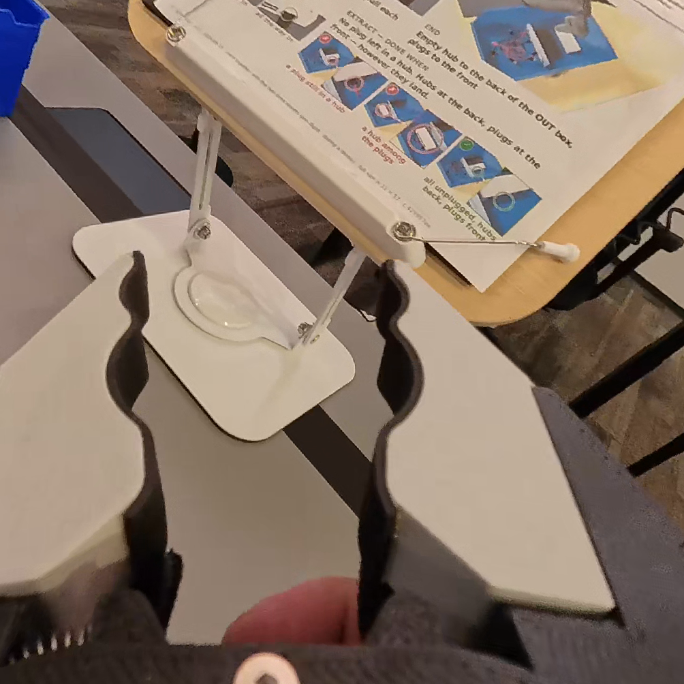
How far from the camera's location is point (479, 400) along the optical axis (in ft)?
0.305

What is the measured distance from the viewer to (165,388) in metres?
0.366

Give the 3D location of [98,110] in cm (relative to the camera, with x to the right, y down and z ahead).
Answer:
(-27.0, -25.4, 55.6)

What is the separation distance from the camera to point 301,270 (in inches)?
21.90

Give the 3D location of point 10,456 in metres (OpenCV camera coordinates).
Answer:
(-0.047, 0.016, 0.072)

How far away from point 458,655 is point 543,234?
287mm

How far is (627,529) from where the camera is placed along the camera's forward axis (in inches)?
2.99

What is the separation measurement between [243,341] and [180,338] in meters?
0.052

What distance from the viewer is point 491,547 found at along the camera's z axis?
0.071 metres

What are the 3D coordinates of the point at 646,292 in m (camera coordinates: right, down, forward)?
(2.050, -0.362, 4.165)

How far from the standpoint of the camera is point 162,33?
1.125 ft

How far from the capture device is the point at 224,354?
1.352ft

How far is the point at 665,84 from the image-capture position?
33.2 cm

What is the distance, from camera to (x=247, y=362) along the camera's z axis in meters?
0.421
